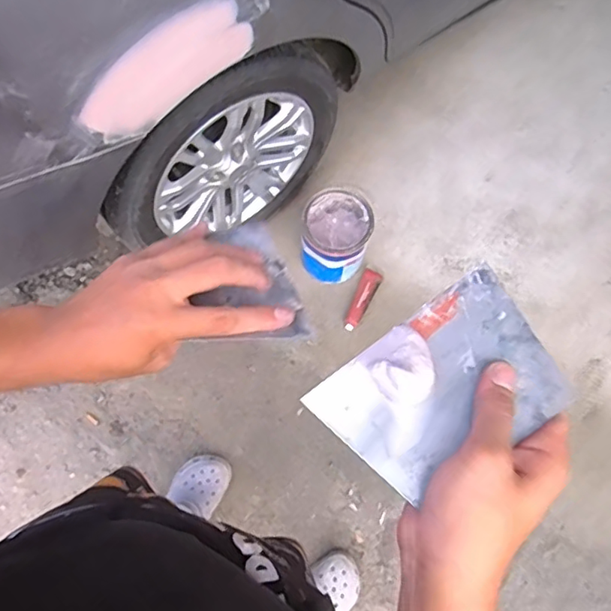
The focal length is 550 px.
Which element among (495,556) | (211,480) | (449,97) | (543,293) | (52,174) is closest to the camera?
(495,556)

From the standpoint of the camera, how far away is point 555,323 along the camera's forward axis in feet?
4.705

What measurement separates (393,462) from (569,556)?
120.9cm

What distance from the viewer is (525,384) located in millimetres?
330

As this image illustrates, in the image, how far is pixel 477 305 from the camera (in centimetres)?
34.9

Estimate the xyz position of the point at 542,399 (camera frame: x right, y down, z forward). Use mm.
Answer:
(139, 55, 326)

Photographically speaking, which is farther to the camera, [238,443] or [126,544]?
[238,443]

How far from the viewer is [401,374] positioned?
314mm

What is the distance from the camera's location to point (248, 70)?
3.184ft

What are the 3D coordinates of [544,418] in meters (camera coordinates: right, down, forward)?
(0.138, 0.065, 0.320)

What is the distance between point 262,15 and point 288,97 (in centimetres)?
31.0

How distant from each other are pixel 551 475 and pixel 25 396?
137.2cm

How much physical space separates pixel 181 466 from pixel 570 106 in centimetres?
148.3

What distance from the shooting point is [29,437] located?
53.34 inches

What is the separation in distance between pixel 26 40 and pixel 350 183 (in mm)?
960

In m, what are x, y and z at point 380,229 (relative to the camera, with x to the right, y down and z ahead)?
(0.206, -0.208, 1.514)

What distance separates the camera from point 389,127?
1.539 metres

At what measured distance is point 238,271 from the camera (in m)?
0.382

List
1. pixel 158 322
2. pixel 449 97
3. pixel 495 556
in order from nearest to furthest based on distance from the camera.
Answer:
pixel 495 556
pixel 158 322
pixel 449 97

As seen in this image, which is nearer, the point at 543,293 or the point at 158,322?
the point at 158,322

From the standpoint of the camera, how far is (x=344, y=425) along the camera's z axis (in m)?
0.330

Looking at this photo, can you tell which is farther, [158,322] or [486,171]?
[486,171]

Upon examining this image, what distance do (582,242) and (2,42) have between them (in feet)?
4.594
